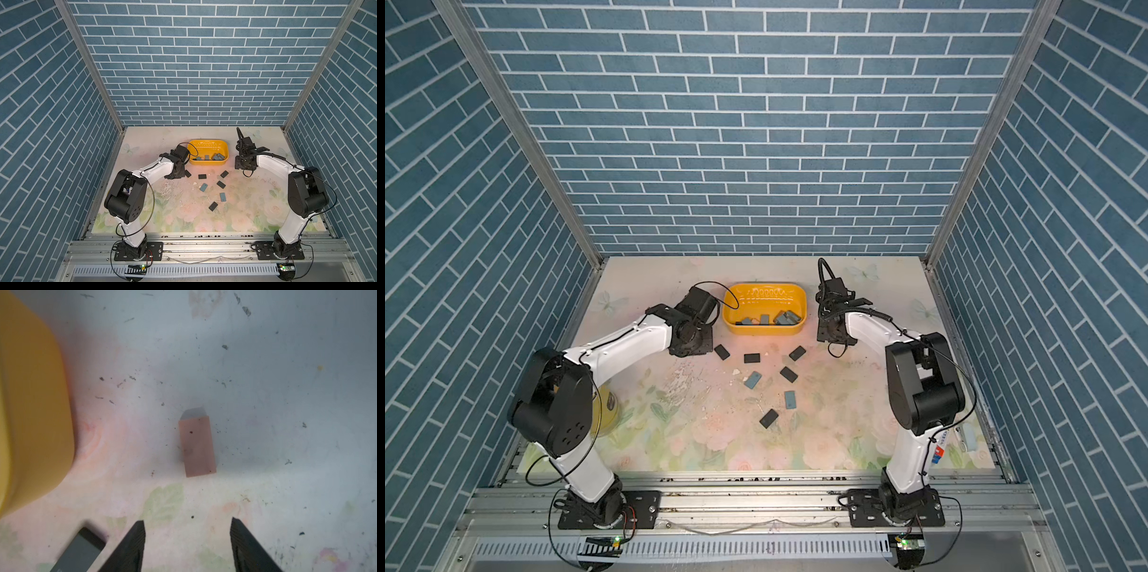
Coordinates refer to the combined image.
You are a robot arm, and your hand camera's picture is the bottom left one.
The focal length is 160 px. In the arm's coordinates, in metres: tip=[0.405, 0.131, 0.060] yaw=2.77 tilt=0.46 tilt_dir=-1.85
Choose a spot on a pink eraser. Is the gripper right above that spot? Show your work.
Pink eraser: pixel (198, 446)
Where the gripper would land: (186, 497)
Gap right in the picture ≈ 0.009 m
Gap up in the picture ≈ 0.042 m
Picture right, in the arm's axes = (cos(yaw), sin(yaw)) = (cos(2.77), sin(2.77)) = (-0.932, 0.363)
Picture up, in the arm's axes = (-sin(yaw), cos(yaw)) = (-0.363, -0.932)
Move = gap right · picture right + gap up · picture up = 0.009 · (-0.932, 0.363) + 0.042 · (-0.363, -0.932) = (-0.024, -0.036) m
Target = tip + move = (0.405, 0.131) + (-0.024, -0.036) = (0.381, 0.095) m
Length of the move = √((-0.024)² + (-0.036)²) = 0.043 m
Lined up (within 0.02 m)? 0.043 ≥ 0.02, so no
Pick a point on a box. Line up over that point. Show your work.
Box: pixel (29, 412)
Where the gripper would land: (186, 497)
Gap right in the picture ≈ -0.086 m
Gap up in the picture ≈ 0.062 m
Picture right, in the arm's axes = (cos(yaw), sin(yaw)) = (cos(2.77), sin(2.77)) = (-0.932, 0.363)
Picture up, in the arm's axes = (-sin(yaw), cos(yaw)) = (-0.363, -0.932)
Move = gap right · picture right + gap up · picture up = -0.086 · (-0.932, 0.363) + 0.062 · (-0.363, -0.932) = (0.058, -0.089) m
Target = tip + move = (0.405, 0.131) + (0.058, -0.089) = (0.463, 0.042) m
Length of the move = √(0.058² + (-0.089)²) = 0.106 m
Already lined up (within 0.02 m)? 0.106 ≥ 0.02, so no
